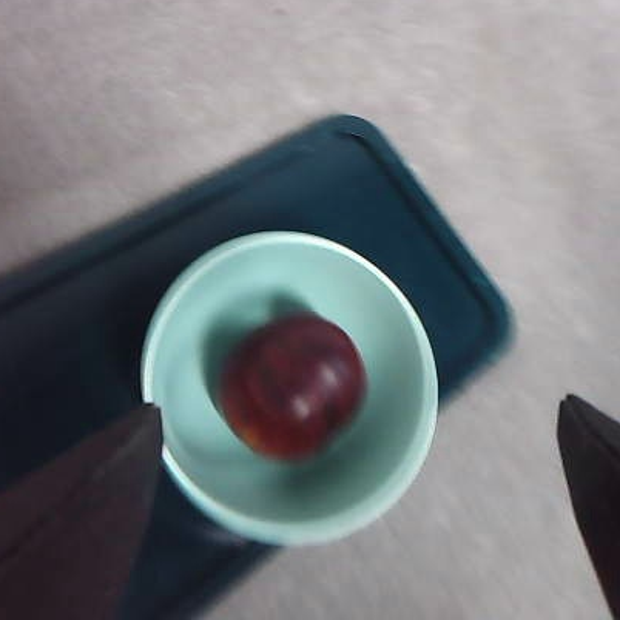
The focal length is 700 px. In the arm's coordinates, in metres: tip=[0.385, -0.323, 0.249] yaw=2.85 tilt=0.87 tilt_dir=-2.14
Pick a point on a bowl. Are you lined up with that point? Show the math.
Bowl: at (201, 438)
Where the gripper would land if lowered vertically: (234, 521)
Offset right in the picture ≈ -0.011 m
Offset up in the picture ≈ 0.038 m
Picture right, in the arm's axes = (cos(yaw), sin(yaw)) = (cos(2.85), sin(2.85)) = (-0.958, 0.287)
Picture up, in the arm's axes = (-sin(yaw), cos(yaw)) = (-0.287, -0.958)
Move = offset right * picture right + offset up * picture up = -0.011 * (-0.958, 0.287) + 0.038 * (-0.287, -0.958) = (0.000, -0.040) m
New position = tip + move = (0.385, -0.323) + (0.000, -0.040) = (0.385, -0.363) m
Length of the move = sqrt(0.000^2 + (-0.040)^2) = 0.040 m
Lined up (within 0.02 m)? 0.040 >= 0.02, so no
